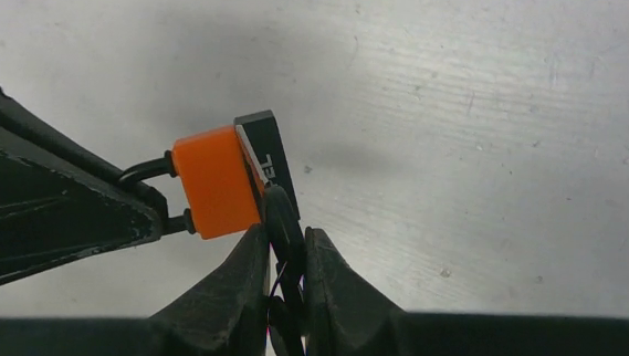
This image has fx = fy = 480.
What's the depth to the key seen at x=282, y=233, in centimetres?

About 12.9 centimetres

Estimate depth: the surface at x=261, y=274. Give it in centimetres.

About 10.4 centimetres

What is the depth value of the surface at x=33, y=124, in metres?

About 0.182 metres

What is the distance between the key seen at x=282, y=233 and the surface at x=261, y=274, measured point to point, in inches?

About 1.0 inches

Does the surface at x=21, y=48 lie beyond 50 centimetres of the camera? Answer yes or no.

No

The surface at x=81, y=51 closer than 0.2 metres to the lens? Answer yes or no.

No

